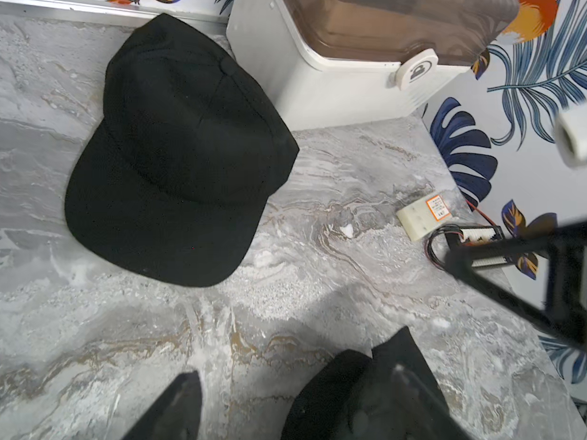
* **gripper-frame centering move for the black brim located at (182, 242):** 10.7 cm to the left, 7.0 cm down.
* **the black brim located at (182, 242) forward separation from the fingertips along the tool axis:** 19.2 cm.
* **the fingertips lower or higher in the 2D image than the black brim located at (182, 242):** Lower.
